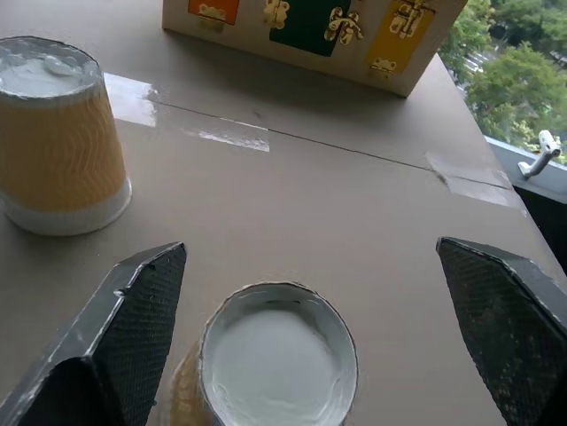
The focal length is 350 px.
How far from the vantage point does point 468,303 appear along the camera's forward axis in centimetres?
8.6

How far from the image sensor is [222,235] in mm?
231

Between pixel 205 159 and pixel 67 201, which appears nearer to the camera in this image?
pixel 67 201

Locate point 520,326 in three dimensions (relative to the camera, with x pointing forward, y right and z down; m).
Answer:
(0.066, 0.046, 0.022)

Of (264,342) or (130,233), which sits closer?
(264,342)

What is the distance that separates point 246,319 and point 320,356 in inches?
1.05

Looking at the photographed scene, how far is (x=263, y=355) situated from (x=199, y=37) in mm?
371

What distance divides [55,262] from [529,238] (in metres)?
0.379

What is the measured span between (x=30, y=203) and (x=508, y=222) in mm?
381

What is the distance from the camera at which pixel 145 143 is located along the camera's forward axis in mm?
268

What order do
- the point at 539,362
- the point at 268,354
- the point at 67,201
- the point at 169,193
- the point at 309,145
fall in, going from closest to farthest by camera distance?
the point at 539,362 < the point at 268,354 < the point at 67,201 < the point at 169,193 < the point at 309,145

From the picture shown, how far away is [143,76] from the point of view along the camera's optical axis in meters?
0.322

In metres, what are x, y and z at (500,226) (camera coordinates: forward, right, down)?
(0.321, 0.206, 0.012)

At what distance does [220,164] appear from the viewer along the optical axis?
0.898 feet

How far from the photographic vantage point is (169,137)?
28.0 centimetres

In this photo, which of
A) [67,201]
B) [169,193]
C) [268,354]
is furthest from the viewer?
[169,193]

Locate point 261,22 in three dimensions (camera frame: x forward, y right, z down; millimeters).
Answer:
(369, -18, -204)

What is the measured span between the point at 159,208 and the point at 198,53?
0.220 meters

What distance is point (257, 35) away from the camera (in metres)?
0.380

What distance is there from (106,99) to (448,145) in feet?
1.147

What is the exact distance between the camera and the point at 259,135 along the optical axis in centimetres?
31.0

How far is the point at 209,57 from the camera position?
0.374m

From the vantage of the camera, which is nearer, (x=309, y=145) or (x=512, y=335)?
(x=512, y=335)
